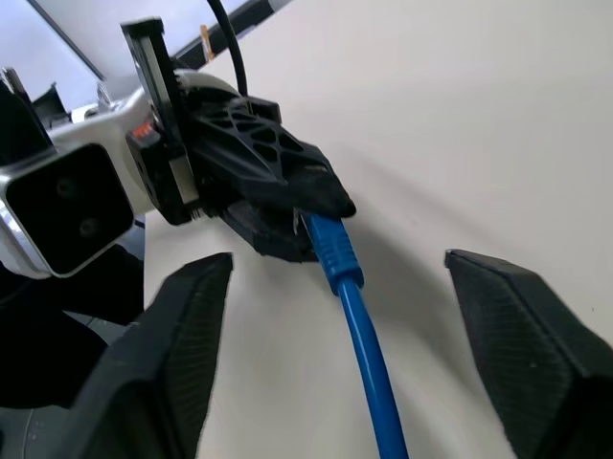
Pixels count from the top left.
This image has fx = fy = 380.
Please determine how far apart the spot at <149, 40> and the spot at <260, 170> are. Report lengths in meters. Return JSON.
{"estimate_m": 0.062}

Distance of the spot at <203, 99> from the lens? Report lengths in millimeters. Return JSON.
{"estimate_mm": 159}

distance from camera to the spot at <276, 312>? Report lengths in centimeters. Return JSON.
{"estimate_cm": 18.5}

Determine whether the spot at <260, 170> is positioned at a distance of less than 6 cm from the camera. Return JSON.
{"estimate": false}

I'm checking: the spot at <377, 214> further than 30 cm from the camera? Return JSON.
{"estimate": false}

